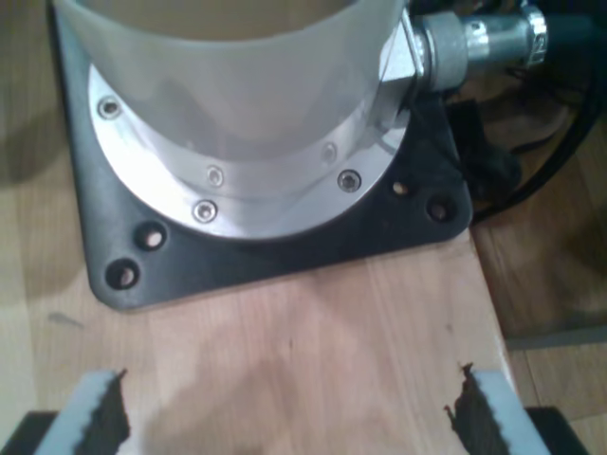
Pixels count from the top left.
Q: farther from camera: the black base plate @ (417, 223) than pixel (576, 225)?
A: No
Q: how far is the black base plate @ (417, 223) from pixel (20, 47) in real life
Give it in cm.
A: 17.7
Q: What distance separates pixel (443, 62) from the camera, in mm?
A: 195
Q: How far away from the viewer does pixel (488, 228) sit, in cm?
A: 98.0
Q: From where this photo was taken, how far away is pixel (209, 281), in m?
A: 0.216
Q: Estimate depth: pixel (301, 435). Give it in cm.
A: 20.9
